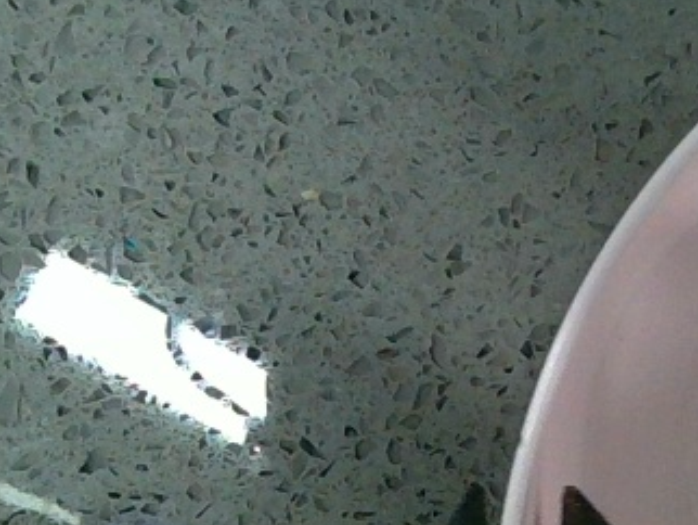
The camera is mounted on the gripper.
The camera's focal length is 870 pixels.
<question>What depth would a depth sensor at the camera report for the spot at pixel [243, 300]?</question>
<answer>11.6 cm</answer>
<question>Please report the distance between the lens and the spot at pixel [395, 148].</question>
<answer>11.4 cm</answer>
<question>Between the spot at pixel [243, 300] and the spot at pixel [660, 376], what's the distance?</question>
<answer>5.6 cm</answer>
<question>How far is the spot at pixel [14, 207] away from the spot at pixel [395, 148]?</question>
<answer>5.0 cm</answer>
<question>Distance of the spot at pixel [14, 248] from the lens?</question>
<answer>11.8 cm</answer>
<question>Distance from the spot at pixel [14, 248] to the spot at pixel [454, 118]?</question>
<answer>6.0 cm</answer>
